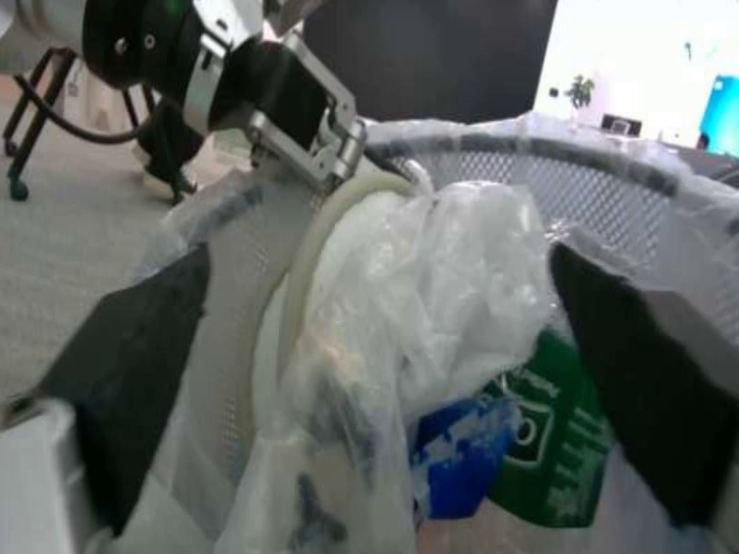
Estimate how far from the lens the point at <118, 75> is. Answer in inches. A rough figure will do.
Approx. 8 in
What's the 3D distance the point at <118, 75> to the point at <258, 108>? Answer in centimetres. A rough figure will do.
Approx. 7 cm
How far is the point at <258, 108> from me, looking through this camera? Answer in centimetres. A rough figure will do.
Approx. 21 cm
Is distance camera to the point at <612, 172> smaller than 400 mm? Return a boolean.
True
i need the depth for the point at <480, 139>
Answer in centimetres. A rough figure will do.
Approx. 24 cm
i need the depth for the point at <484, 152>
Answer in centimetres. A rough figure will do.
Approx. 24 cm
